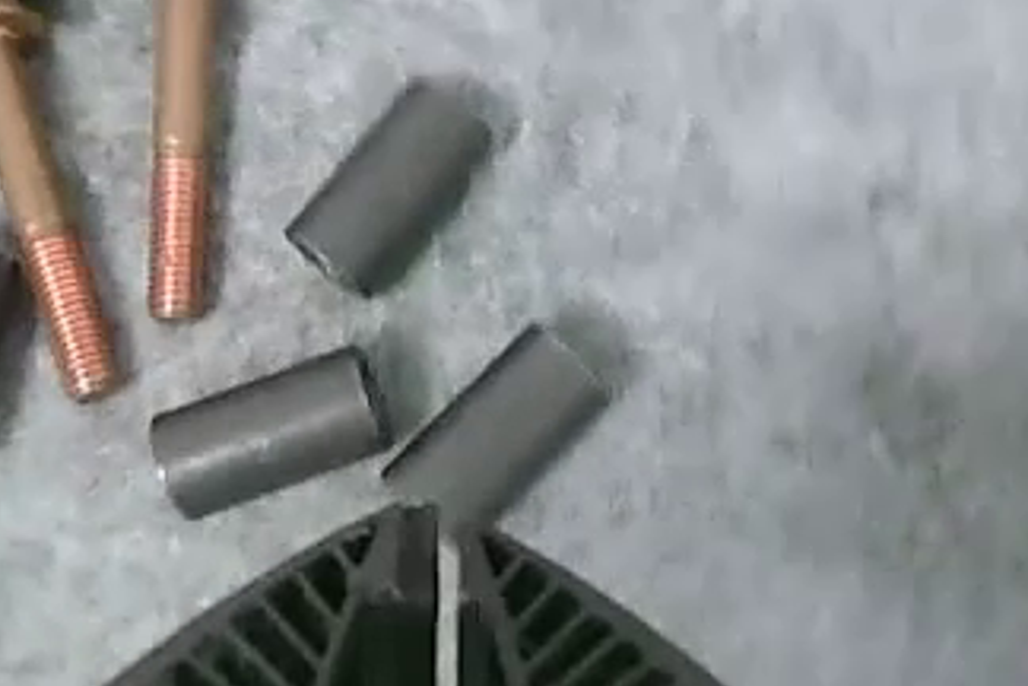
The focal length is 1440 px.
Along the viewing direction, how far away is the smooth black cylindrical sleeve at (306, 420)? about 0.217m
How wide do my fingers need to spread to hold the smooth black cylindrical sleeve at (306, 420)? about 0.016m
How long is the smooth black cylindrical sleeve at (306, 420) in actual size? about 0.035m
